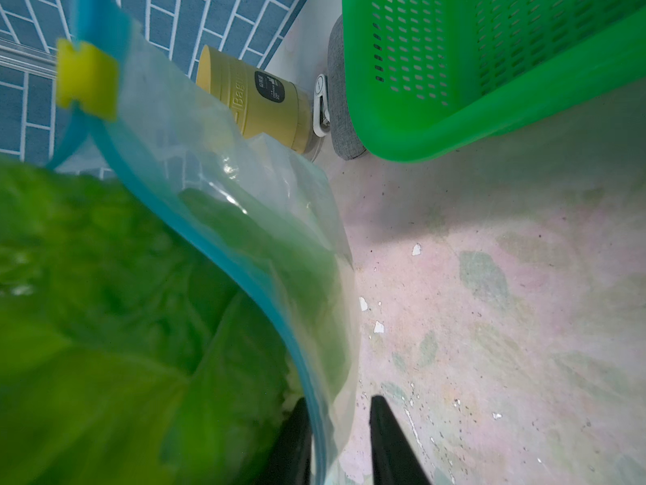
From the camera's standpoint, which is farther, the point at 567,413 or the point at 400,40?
the point at 400,40

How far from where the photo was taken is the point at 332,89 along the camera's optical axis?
323 millimetres

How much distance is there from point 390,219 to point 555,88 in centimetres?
19.0

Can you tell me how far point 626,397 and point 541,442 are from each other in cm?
5.8

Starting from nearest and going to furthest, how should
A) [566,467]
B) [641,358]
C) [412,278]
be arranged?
[641,358], [566,467], [412,278]

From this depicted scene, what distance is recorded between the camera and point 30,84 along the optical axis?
59.6cm

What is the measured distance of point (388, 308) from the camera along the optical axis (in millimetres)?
284

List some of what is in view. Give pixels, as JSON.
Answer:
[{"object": "leaves", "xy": [110, 336]}]

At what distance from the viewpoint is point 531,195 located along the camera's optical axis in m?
0.181

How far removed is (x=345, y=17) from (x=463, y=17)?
97 mm

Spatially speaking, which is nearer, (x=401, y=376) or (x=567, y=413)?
(x=567, y=413)

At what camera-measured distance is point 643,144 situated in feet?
0.455

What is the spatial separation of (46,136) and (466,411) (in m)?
0.873

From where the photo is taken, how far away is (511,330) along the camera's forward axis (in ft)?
0.612

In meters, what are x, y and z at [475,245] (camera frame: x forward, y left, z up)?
(0.212, -0.121, -0.003)

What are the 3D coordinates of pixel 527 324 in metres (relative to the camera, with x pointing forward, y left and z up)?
(0.179, -0.140, -0.052)

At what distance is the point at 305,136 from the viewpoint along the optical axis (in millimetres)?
392

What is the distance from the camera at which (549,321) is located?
168mm
